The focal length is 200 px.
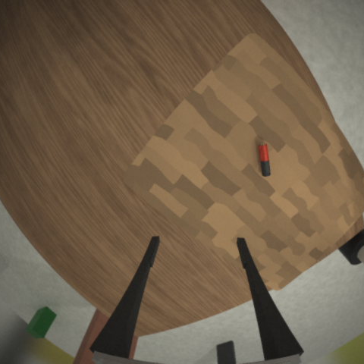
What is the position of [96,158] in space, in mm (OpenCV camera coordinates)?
(-148, -40, 321)

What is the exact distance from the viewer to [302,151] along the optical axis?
0.940 ft

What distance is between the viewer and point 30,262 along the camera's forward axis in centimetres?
162.3

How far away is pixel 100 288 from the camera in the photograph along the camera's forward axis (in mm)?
428

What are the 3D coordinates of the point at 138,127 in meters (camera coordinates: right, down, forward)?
(-0.069, -0.085, 0.299)

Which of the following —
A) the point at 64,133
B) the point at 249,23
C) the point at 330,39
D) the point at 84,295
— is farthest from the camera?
the point at 330,39

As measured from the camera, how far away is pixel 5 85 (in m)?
0.288

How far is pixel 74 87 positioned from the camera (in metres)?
0.285

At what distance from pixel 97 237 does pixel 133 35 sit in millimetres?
374

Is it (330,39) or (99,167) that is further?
(330,39)

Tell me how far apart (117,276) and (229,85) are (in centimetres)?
44.1

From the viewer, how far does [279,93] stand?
10.30 inches

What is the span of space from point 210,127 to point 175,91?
76mm

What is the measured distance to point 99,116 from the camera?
29.9 cm

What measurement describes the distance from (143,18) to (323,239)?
0.534m

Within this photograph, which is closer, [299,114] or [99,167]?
[299,114]

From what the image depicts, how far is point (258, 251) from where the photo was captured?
353mm
